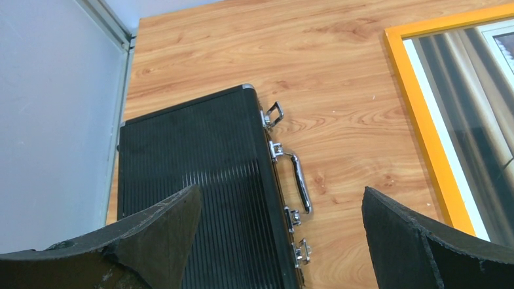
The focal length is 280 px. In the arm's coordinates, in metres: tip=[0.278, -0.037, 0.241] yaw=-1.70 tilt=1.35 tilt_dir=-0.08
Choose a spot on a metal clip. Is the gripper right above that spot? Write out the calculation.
Metal clip: pixel (303, 251)
Going straight down, the gripper lands at: (308, 245)
Gap right in the image ≈ -0.007 m
Gap up in the image ≈ -0.005 m
Image right, in the arm's axes = (cos(yaw), sin(yaw)) = (cos(-1.70), sin(-1.70)) = (-0.129, -0.992)
Image up, in the arm's axes = (-sin(yaw), cos(yaw)) = (0.992, -0.129)
Move = gap right * image right + gap up * image up = -0.007 * (-0.129, -0.992) + (-0.005) * (0.992, -0.129) = (-0.004, 0.008) m
New position = tip + move = (0.278, -0.037) + (-0.004, 0.008) = (0.274, -0.029) m
Distance to move = sqrt((-0.004)^2 + 0.008^2) = 0.009 m
Lined up (within 0.02 m)? 0.009 < 0.02, so yes
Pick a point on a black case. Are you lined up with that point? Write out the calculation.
Black case: pixel (199, 143)
Going straight down, the gripper lands at: (308, 245)
Gap right in the image ≈ -0.139 m
Gap up in the image ≈ 0.129 m
Image right, in the arm's axes = (cos(yaw), sin(yaw)) = (cos(-1.70), sin(-1.70)) = (-0.129, -0.992)
Image up, in the arm's axes = (-sin(yaw), cos(yaw)) = (0.992, -0.129)
Move = gap right * image right + gap up * image up = -0.139 * (-0.129, -0.992) + 0.129 * (0.992, -0.129) = (0.146, 0.121) m
New position = tip + move = (0.278, -0.037) + (0.146, 0.121) = (0.424, 0.084) m
Distance to move = sqrt(0.146^2 + 0.121^2) = 0.190 m
Lined up (within 0.02 m)? 0.190 >= 0.02, so no
